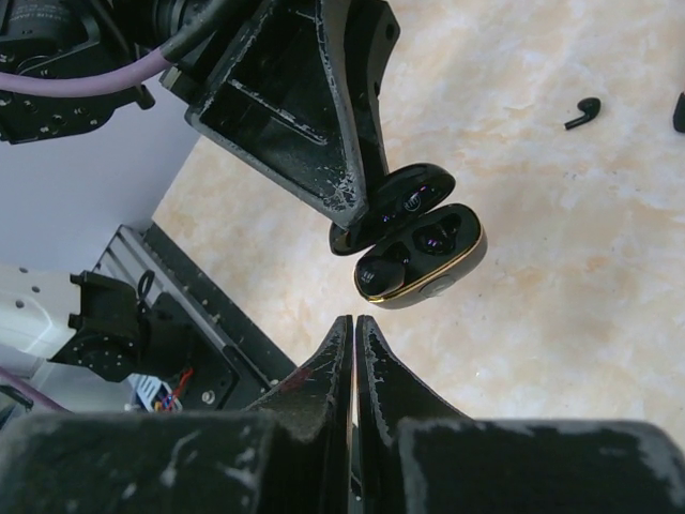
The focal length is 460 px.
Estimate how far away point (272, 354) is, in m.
0.48
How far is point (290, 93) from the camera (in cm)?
18.3
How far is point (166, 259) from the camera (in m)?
0.65
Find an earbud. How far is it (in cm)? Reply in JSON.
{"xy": [379, 272], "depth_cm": 17.5}
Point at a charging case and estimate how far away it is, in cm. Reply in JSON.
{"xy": [413, 190], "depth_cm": 17.0}
